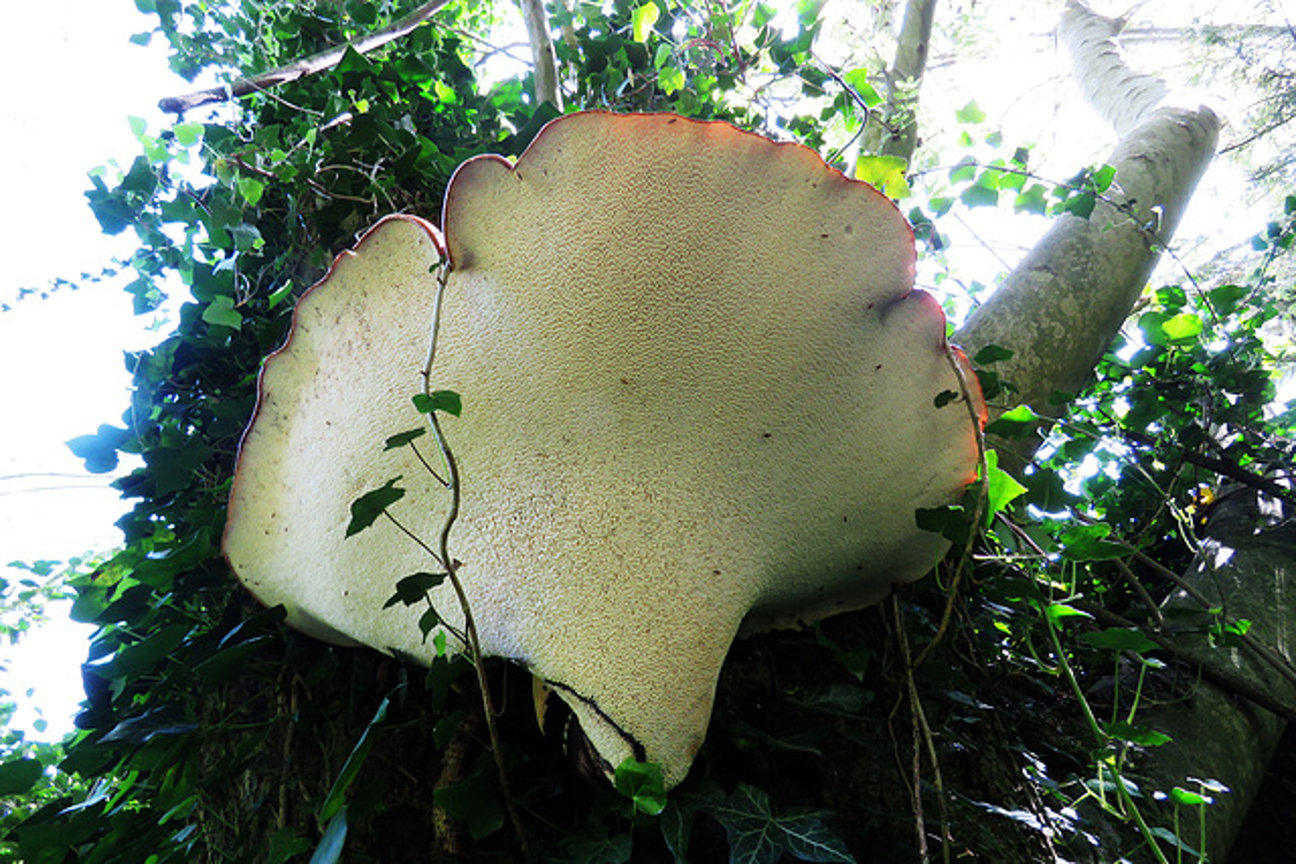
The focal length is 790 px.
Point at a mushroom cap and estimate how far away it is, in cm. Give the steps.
Position in the image: (614, 415)
Edge pixels: (231, 512), (942, 336)
Size in the image = sqrt((942 - 231)^2 + (512 - 336)^2) = 732 px
Actual size ≈ 41.9 cm
Distance = focal length * actual size / size in the image = 790 * 41.9 / 732 = 45.2 cm
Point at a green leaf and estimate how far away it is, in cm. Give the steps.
Position in the image: (351, 767)
Edge pixels: (316, 852), (389, 695)
Size in the image = sqrt((389 - 316)^2 + (852 - 695)^2) = 173 px
Actual size ≈ 8.6 cm
Distance = focal length * actual size / size in the image = 790 * 8.6 / 173 = 39.3 cm
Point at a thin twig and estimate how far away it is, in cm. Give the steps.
Position in the image: (975, 512)
Edge pixels: (922, 662), (950, 351)
Size in the image = sqrt((950 - 922)^2 + (662 - 351)^2) = 312 px
Actual size ≈ 18.2 cm
Distance = focal length * actual size / size in the image = 790 * 18.2 / 312 = 46.1 cm
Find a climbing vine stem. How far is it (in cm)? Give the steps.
Position in the image: (452, 565)
Edge pixels: (444, 257), (525, 848)
Size in the image = sqrt((525 - 444)^2 + (848 - 257)^2) = 597 px
Actual size ≈ 30.9 cm
Distance = focal length * actual size / size in the image = 790 * 30.9 / 597 = 40.9 cm
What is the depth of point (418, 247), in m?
0.432
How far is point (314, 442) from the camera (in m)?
0.494
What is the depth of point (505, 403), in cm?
45.0
